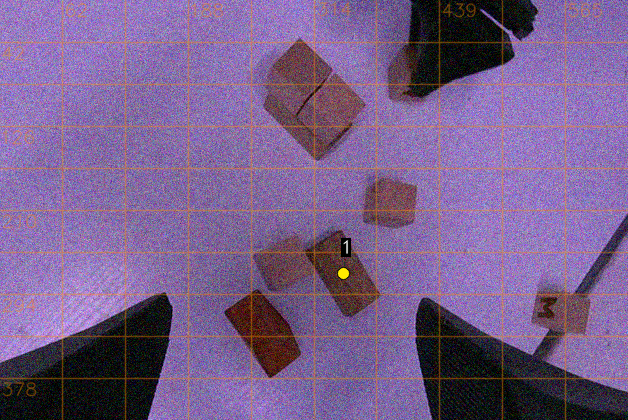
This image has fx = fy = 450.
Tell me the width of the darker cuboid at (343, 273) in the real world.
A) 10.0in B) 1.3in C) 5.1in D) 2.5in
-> B)
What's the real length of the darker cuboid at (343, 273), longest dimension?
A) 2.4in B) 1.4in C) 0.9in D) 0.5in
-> A)
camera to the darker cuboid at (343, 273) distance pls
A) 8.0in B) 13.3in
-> B)
